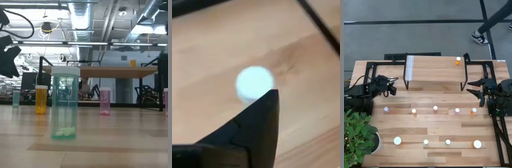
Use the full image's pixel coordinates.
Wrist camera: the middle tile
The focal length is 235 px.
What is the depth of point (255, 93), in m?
0.224
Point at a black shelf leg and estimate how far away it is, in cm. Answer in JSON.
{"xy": [335, 45], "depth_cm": 26.4}
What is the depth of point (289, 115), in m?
0.216
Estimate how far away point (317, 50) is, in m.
0.259
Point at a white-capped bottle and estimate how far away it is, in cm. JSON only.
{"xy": [254, 82], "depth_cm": 23.1}
